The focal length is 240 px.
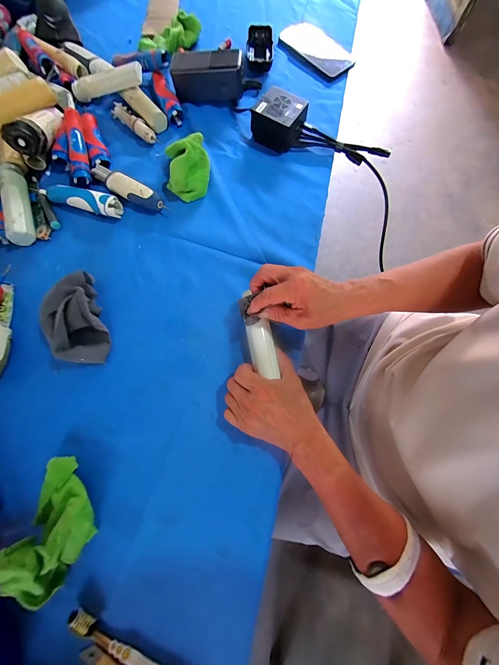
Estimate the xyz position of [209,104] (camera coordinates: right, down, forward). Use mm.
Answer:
(-79, -445, 465)

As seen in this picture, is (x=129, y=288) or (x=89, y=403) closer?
(x=89, y=403)

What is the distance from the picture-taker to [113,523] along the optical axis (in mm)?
299

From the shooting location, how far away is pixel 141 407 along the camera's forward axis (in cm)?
33.5

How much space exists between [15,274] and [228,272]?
0.328 m

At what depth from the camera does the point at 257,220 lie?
40.1cm

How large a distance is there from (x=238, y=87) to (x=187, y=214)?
27.2cm

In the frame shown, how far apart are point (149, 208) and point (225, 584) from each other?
0.534m

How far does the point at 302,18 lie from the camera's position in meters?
0.547

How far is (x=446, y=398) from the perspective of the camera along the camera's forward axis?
24.7cm

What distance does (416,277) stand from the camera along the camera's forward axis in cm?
30.2

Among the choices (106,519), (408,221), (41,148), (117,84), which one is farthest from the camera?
(408,221)

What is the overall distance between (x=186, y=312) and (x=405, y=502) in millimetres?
393

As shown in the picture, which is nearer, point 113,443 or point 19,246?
point 113,443

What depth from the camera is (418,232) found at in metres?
1.122

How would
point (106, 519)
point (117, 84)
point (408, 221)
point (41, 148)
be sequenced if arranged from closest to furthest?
point (106, 519) → point (41, 148) → point (117, 84) → point (408, 221)

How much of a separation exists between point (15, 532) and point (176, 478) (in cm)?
19.9

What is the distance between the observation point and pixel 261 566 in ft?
0.961

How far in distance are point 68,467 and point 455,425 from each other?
17.18 inches

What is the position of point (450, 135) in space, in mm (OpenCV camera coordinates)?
(1002, -986, 1200)

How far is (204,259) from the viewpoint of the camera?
38.7cm

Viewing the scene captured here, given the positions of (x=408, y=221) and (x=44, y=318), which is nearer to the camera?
(x=44, y=318)

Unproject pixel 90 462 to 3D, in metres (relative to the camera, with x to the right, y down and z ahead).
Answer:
(-0.206, 0.168, 0.310)
